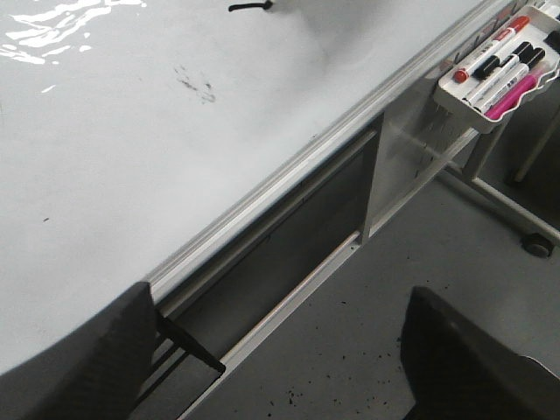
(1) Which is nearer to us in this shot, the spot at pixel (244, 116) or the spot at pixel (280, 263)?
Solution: spot at pixel (244, 116)
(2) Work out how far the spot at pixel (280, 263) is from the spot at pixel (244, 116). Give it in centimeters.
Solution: 88.1
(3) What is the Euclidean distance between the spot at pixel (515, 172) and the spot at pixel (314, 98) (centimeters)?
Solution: 110.5
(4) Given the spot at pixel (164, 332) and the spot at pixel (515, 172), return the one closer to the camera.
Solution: spot at pixel (164, 332)
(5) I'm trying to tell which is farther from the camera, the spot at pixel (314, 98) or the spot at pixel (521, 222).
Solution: spot at pixel (521, 222)
